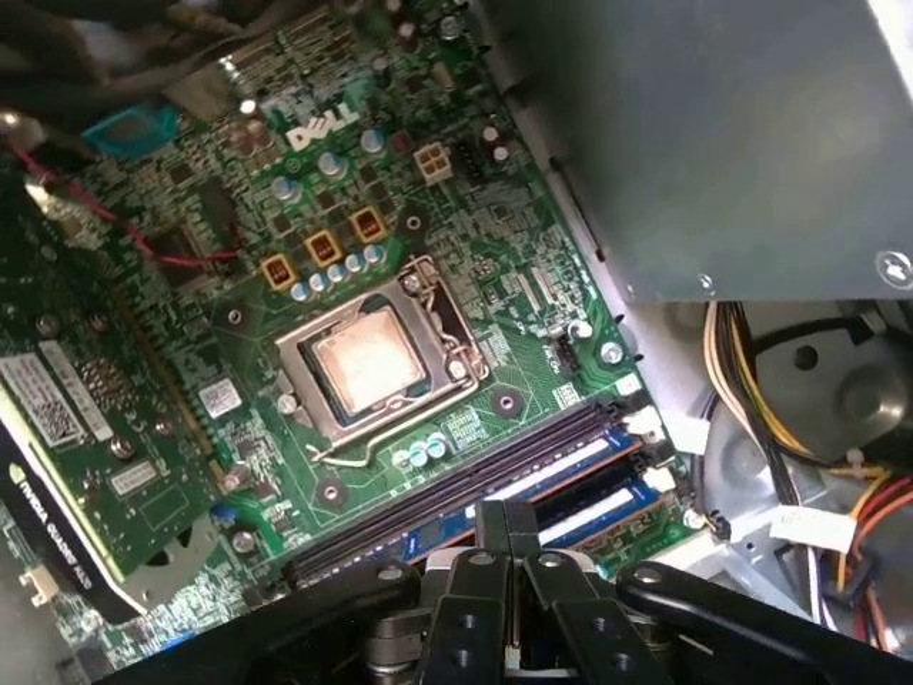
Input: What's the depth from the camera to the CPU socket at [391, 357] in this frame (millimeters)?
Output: I'd estimate 206 millimeters.
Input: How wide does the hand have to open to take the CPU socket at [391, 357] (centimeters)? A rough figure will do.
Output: I'd say 5 centimeters.
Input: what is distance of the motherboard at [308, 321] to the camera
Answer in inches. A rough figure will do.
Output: 8 inches from the camera.
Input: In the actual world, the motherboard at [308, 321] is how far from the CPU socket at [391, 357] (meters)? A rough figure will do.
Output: I get 0.03 meters.
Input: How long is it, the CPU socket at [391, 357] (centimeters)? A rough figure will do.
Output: 7 centimeters or so.
